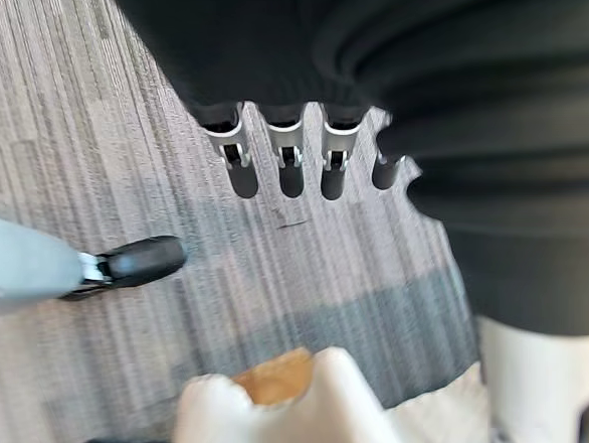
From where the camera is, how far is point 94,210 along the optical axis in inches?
19.57

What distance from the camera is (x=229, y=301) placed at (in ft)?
1.695

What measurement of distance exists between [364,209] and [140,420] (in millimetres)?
507

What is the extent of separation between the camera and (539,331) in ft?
0.197

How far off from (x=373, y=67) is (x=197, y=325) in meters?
0.519

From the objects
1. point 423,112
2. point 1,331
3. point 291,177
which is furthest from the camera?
point 1,331

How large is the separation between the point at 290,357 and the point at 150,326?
0.235 meters

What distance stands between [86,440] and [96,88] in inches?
21.74

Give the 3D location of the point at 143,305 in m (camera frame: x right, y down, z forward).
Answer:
(-0.244, 0.136, 0.496)

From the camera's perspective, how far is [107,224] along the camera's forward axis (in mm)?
499

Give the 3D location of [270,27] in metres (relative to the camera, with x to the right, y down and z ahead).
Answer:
(-0.005, -0.039, 0.063)

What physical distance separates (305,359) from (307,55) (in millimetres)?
513

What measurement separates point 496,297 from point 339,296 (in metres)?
0.494

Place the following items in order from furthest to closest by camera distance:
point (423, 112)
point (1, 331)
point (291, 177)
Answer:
point (1, 331), point (291, 177), point (423, 112)

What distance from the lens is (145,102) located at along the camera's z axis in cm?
52.0

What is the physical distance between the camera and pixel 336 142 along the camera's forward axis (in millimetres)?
145

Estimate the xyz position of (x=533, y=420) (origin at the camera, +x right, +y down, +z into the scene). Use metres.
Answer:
(0.056, 0.047, 0.069)

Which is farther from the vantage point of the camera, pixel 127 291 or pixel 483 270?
pixel 127 291

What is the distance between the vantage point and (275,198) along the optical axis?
54.4 cm

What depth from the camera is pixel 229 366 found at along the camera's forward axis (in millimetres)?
505

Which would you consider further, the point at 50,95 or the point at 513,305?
the point at 50,95

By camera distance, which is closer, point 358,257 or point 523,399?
point 523,399

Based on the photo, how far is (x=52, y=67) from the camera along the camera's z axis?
50.7cm
